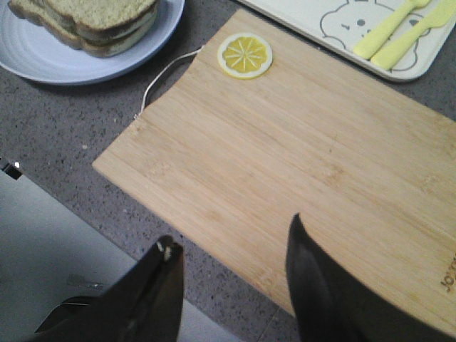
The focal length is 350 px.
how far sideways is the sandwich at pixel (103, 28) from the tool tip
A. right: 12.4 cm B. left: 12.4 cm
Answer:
B.
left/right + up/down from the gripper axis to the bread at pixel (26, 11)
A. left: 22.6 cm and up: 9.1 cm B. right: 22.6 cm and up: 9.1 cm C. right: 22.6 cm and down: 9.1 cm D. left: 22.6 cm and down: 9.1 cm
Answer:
A.
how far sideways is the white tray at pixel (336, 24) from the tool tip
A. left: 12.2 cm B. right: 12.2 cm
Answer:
B.
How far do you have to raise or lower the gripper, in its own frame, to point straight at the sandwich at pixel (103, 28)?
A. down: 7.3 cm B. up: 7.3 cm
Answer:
B.
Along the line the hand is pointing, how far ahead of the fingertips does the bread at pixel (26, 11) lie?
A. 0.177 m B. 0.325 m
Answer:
B.
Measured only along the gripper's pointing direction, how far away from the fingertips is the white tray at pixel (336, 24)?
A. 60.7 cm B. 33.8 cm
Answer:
B.
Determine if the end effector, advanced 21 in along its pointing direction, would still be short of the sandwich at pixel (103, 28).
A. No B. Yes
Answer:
A.
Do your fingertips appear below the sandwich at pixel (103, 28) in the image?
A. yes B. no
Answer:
A.
